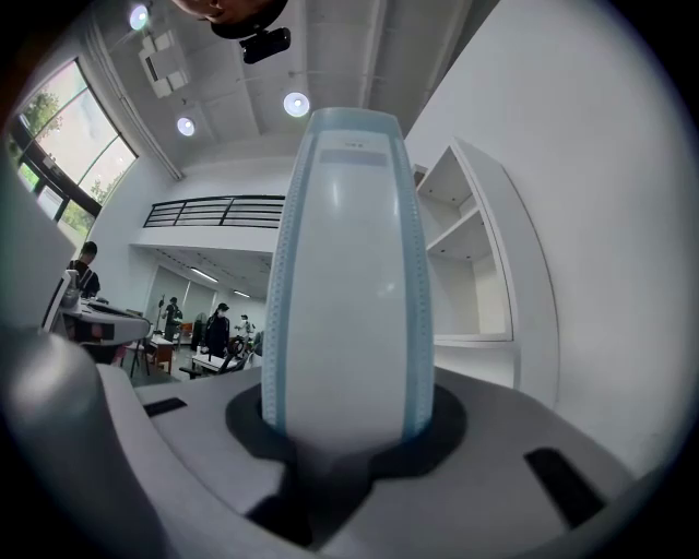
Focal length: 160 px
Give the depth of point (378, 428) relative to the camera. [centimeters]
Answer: 4.9 centimeters
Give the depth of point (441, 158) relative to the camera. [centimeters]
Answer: 47.0 centimeters
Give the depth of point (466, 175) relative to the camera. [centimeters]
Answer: 35.4 centimeters
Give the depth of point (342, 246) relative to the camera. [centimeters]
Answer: 6.4 centimeters
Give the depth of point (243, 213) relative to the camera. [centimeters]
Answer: 282.2 centimeters
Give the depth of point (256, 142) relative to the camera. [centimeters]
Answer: 327.6 centimeters
